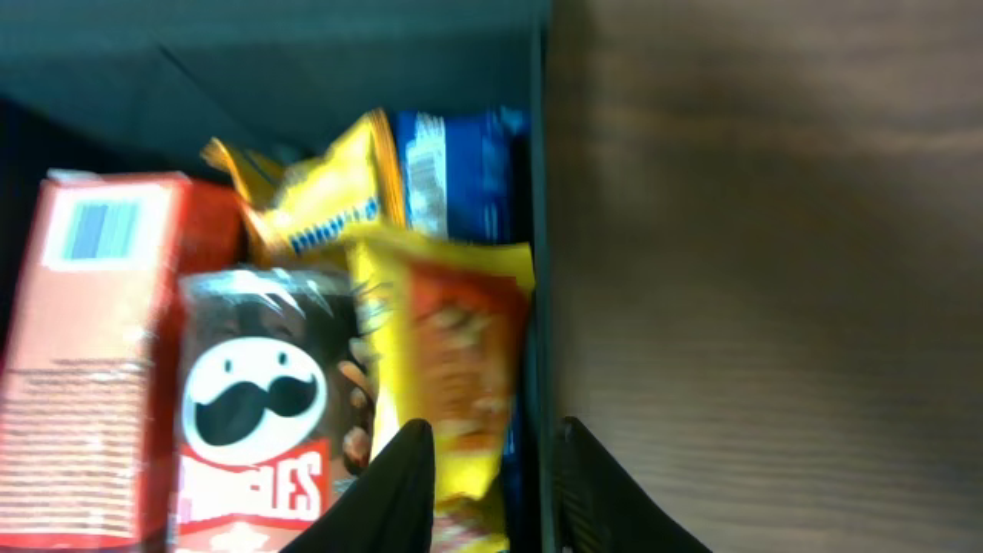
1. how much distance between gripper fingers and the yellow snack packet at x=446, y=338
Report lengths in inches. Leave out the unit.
1.8
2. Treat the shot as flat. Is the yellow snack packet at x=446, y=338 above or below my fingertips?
above
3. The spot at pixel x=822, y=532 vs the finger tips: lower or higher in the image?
lower
